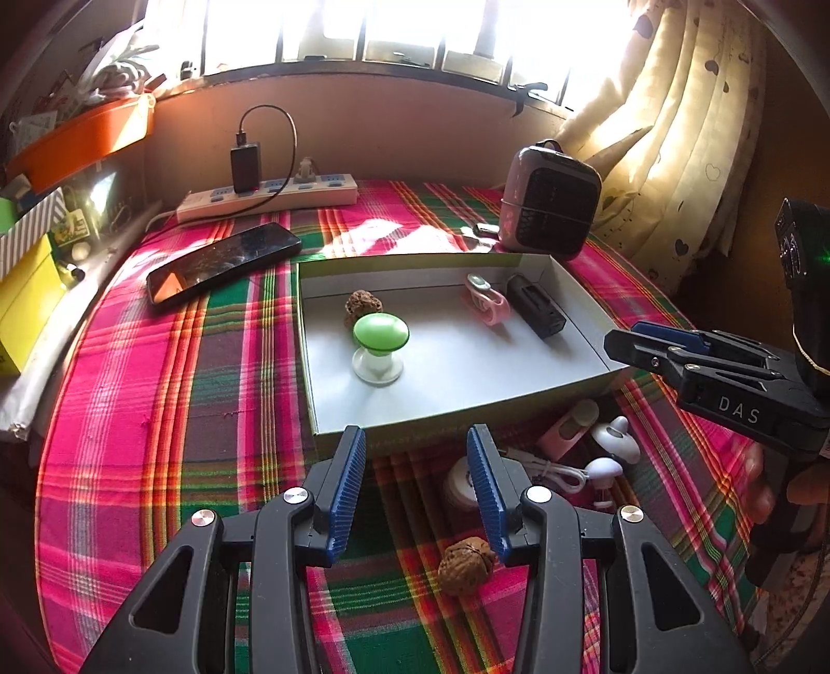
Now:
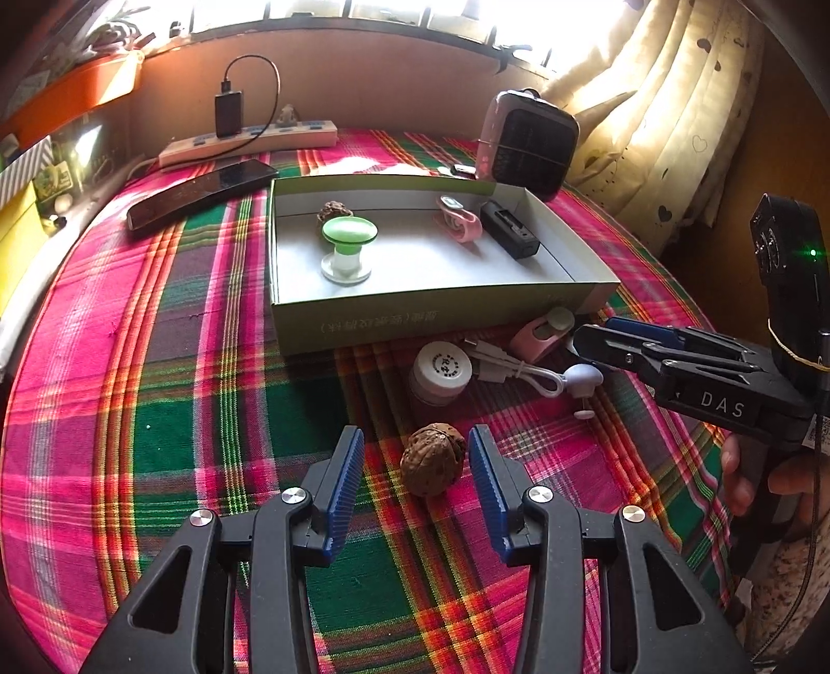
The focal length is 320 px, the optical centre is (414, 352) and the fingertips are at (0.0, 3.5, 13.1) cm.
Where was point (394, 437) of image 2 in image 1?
[430, 541]
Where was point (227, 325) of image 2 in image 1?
[264, 428]
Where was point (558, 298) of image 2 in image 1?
[583, 391]
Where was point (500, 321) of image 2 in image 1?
[529, 417]
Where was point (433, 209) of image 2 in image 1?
[459, 285]
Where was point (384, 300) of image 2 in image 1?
[421, 422]
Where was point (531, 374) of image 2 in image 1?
[556, 473]
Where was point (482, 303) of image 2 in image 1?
[512, 409]
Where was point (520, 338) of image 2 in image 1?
[547, 438]
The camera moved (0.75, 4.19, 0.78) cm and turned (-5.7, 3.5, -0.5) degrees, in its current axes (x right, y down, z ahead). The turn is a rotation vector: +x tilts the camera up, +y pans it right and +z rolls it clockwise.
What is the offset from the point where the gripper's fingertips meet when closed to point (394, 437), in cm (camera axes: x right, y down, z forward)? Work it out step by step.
In image 1: (430, 541)
Lens distortion: too large to triangulate
Estimated depth ≈ 14.1 cm
Right of the camera = (x − centre x) × depth / focal length = (394 − 414) × 14.1 / 320 = -0.9 cm
Down from the camera = (y − centre y) × depth / focal length = (437 − 352) × 14.1 / 320 = 3.7 cm
Offset = (right, down, depth) − fingertips = (-0.9, 3.7, 14.1) − (0.0, 3.5, 13.1) = (-0.9, 0.2, 1.0) cm
Would closing now pinch that exact spot? maybe
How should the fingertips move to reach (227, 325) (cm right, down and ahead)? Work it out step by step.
In image 1: (264, 428)
Lens distortion: too large to triangulate
Estimated depth ≈ 15.8 cm
Right of the camera ≈ -10.5 cm
Down from the camera ≈ -1.5 cm
Offset = (right, down, depth) − fingertips = (-10.5, -1.5, 15.8) − (0.0, 3.5, 13.1) = (-10.5, -5.0, 2.7) cm
Would closing now pinch that exact spot? no
